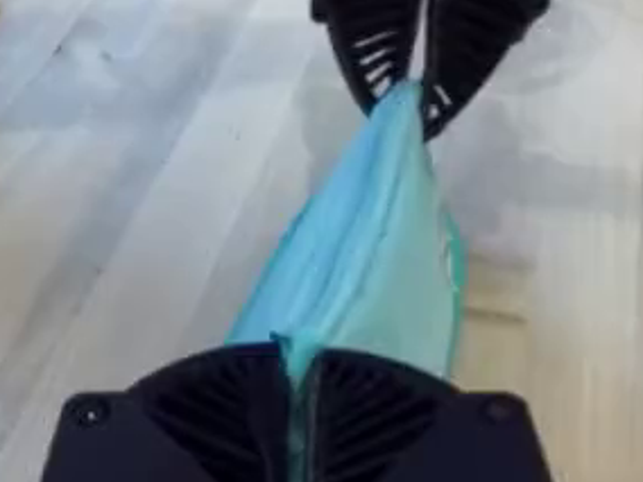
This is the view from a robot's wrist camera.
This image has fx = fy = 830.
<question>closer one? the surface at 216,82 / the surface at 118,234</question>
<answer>the surface at 118,234</answer>
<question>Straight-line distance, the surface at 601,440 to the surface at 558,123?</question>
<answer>around 18.7 cm</answer>
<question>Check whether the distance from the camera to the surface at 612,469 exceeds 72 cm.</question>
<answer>no</answer>
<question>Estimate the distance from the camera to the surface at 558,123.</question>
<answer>around 44.7 cm</answer>
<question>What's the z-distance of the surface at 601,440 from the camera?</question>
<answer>around 32.4 cm</answer>
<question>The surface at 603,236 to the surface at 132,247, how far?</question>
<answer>around 21.9 cm</answer>
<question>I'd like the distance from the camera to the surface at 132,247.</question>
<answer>around 37.3 cm</answer>
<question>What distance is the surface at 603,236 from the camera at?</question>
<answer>around 39.6 cm</answer>
